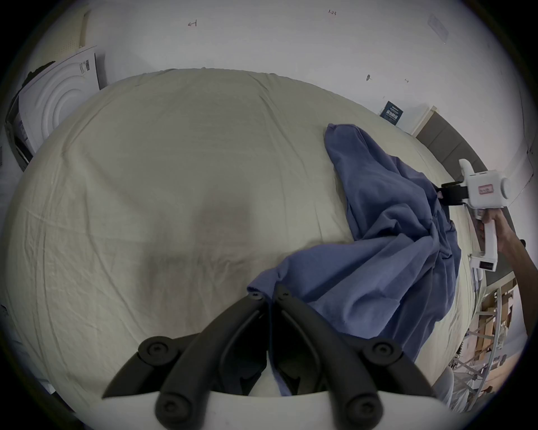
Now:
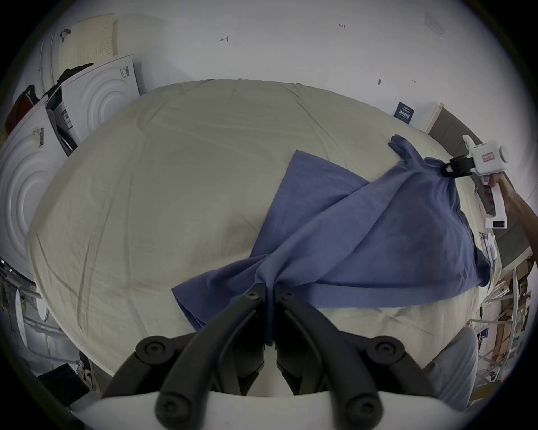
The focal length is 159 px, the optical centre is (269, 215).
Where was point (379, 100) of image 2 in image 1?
[366, 98]
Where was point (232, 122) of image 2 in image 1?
[150, 136]
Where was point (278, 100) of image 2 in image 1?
[235, 93]
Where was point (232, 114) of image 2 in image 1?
[158, 120]
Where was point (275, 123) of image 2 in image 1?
[211, 133]
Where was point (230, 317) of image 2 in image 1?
on the gripper
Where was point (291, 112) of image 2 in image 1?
[245, 111]
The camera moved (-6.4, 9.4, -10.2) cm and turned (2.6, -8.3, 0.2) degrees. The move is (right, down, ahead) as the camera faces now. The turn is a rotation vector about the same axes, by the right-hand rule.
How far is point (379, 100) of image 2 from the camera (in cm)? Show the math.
Match in image 1: (366, 98)
Lens distortion: too large to triangulate
Depth by eye ≈ 72.4 cm
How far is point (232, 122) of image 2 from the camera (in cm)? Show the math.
Match in image 1: (150, 136)
Lens distortion: too large to triangulate
Depth by eye ≈ 29.3 cm
